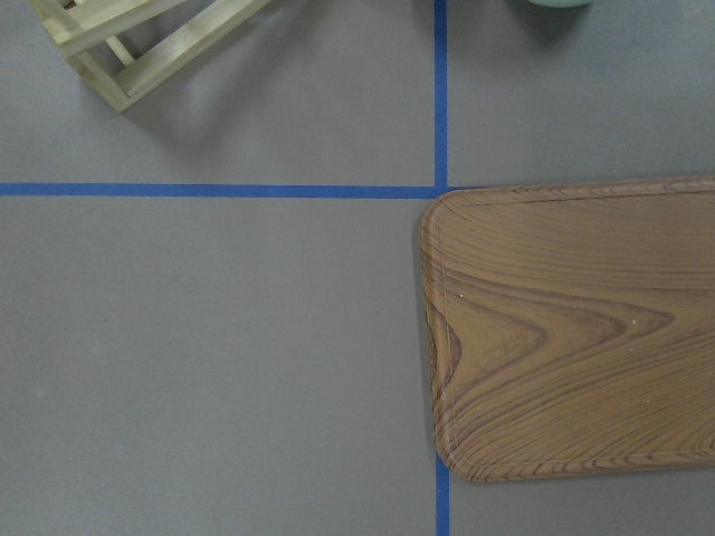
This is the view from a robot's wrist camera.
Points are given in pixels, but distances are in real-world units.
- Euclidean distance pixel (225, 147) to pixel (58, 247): 14.9 centimeters
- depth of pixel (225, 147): 40.4 centimeters
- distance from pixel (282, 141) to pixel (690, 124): 31.6 centimeters
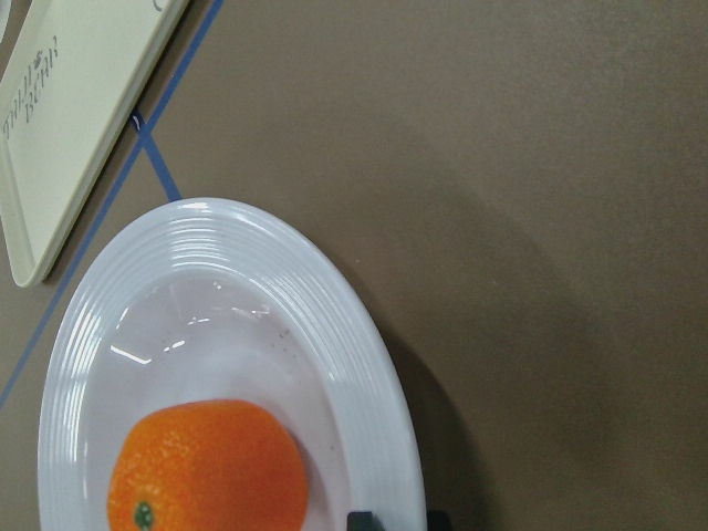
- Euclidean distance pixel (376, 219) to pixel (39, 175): 38.4 centimeters
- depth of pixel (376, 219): 20.5 centimeters
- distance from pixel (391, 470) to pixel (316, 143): 14.6 centimeters
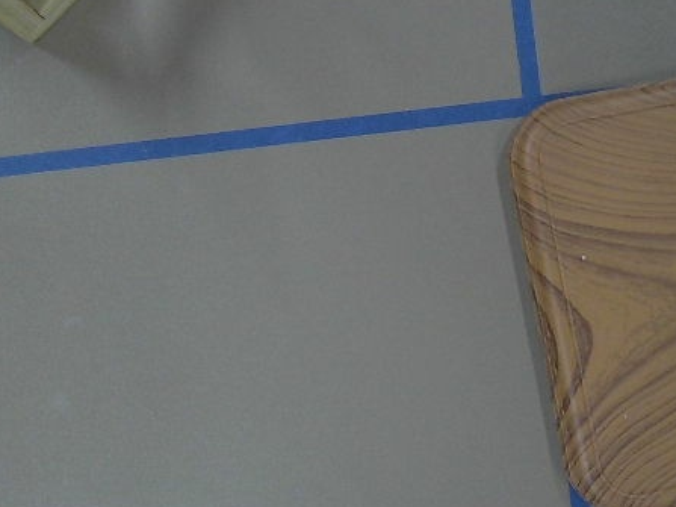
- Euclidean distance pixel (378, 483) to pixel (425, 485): 2.5 centimeters
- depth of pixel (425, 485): 36.6 centimeters
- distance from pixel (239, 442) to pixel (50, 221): 15.2 centimeters
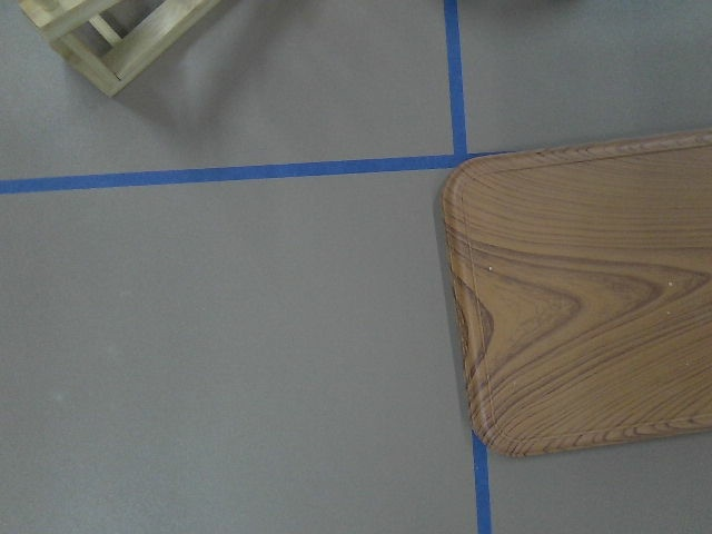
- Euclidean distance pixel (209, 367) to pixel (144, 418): 6.0 centimeters
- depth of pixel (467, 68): 38.6 centimeters
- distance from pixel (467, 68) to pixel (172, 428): 34.4 centimeters
